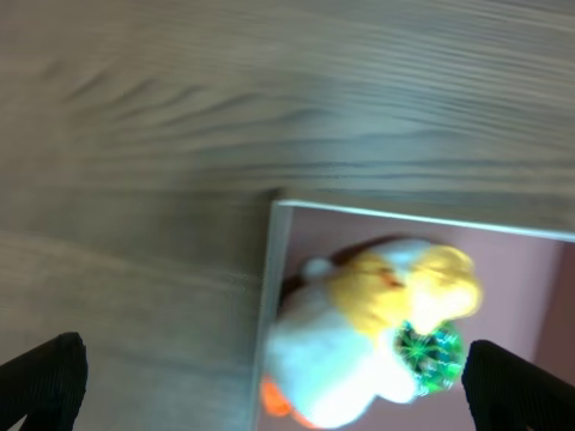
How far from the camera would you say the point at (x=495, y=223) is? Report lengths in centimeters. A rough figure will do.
About 26cm from the camera.

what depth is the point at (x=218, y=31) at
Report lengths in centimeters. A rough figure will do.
Its depth is about 25cm.

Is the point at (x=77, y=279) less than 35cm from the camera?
yes

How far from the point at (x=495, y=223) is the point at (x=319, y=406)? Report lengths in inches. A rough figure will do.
7in or so.

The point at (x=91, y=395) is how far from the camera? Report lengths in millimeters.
Its depth is about 282mm.

